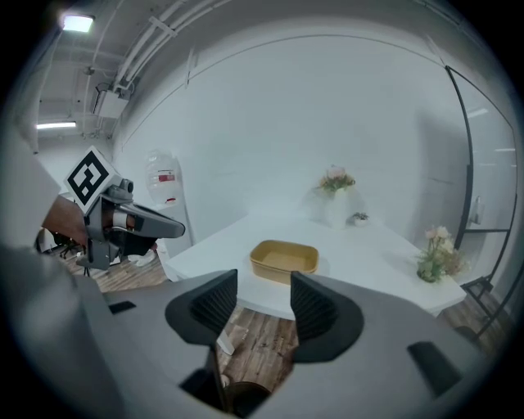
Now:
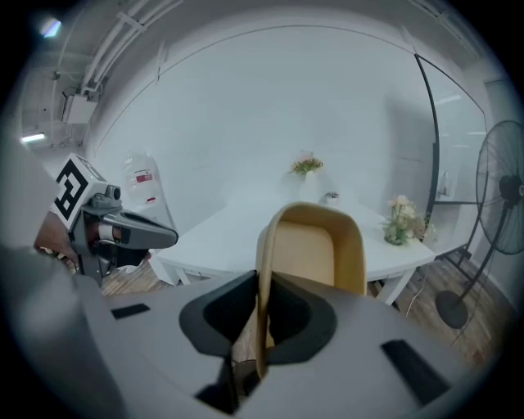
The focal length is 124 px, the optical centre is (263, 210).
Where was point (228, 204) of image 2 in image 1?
[248, 215]
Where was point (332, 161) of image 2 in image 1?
[363, 179]
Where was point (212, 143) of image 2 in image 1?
[237, 150]
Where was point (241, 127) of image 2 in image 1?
[268, 136]
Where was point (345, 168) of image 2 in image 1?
[376, 188]
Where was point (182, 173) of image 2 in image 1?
[205, 177]
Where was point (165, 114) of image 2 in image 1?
[193, 118]
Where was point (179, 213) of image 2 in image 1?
[197, 216]
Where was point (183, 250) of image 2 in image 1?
[195, 261]
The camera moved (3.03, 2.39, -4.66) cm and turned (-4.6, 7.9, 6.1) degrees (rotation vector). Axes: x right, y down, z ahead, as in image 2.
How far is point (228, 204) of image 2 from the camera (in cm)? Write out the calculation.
Match in image 1: (248, 215)
Lens distortion: small
Without the rotation = (248, 215) rotated by (4.6, -7.9, -6.1) degrees = (230, 208)
Disparity in y = 208 - 204 = 4 px, too small to triangulate
Estimated depth ≈ 88.7 cm
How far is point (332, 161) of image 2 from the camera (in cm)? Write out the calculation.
Match in image 1: (363, 179)
Lens distortion: too large to triangulate
Estimated depth ≈ 66.8 cm
